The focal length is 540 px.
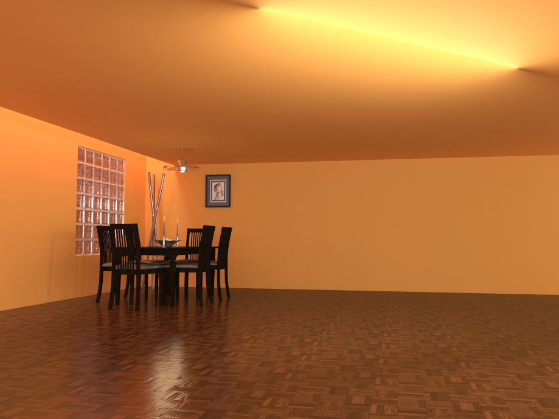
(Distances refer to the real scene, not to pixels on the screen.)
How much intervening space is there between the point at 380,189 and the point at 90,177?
142 inches

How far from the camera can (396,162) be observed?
23.0 ft

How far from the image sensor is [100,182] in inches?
261

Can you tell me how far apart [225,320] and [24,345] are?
1.52 m

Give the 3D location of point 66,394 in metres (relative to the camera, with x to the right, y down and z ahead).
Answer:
(-0.89, 0.77, 2.26)

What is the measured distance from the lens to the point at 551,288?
21.4 feet

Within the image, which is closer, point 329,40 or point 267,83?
point 329,40

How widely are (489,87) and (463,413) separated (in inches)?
98.1

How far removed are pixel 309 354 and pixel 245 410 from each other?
1.04 m

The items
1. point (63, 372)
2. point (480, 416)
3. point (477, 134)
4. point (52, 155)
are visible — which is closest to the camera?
point (480, 416)

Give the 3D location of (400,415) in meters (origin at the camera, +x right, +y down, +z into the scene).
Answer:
(0.45, 0.76, 1.98)

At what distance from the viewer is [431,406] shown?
208 cm

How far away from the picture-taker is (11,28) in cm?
278

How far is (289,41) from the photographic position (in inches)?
114

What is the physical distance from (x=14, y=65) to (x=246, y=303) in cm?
313

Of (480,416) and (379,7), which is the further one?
(379,7)

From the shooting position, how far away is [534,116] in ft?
15.0

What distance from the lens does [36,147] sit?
5463mm

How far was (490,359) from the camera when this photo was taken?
2.91 meters

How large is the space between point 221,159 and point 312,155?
1.22m

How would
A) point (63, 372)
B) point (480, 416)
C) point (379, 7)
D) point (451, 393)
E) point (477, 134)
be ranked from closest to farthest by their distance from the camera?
point (480, 416) < point (451, 393) < point (379, 7) < point (63, 372) < point (477, 134)

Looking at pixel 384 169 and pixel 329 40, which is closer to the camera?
pixel 329 40

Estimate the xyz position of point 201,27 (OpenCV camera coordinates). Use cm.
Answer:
(-39, -92, 272)
